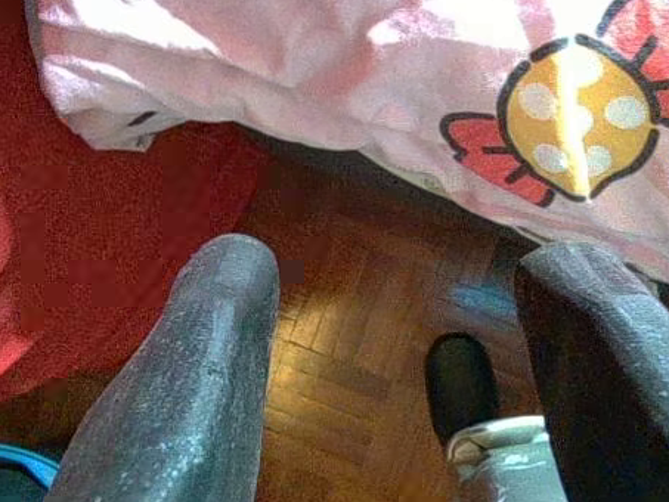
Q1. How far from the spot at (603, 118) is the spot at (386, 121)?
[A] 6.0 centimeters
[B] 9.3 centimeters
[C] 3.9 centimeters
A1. B

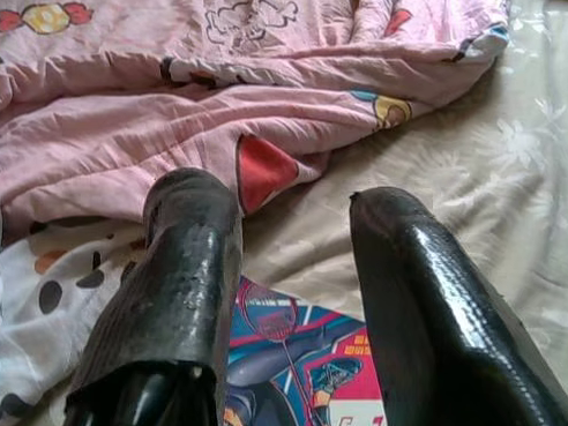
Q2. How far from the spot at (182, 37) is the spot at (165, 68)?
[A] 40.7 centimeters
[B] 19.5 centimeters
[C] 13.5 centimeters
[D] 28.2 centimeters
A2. C

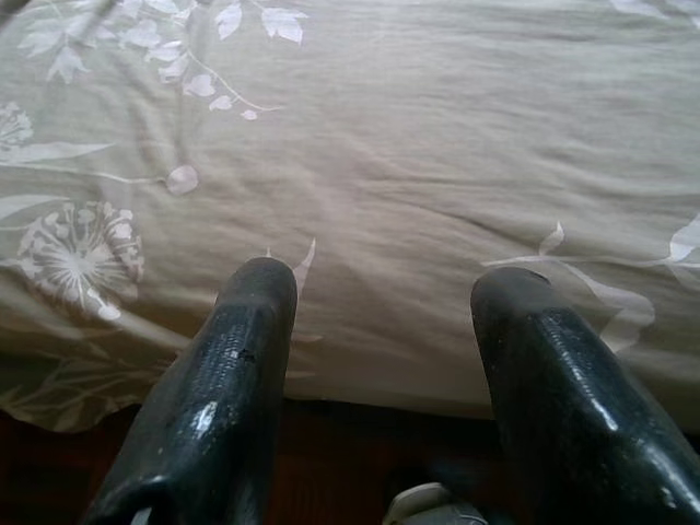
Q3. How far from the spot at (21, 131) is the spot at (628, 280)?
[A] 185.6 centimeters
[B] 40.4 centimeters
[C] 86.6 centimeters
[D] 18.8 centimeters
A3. B

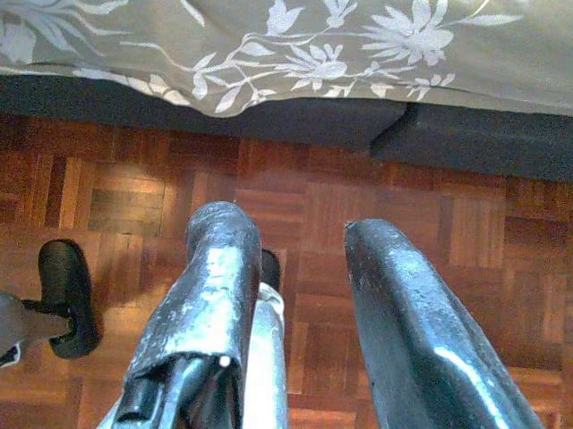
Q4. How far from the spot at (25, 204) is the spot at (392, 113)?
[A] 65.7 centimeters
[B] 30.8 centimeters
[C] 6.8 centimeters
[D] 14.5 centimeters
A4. A

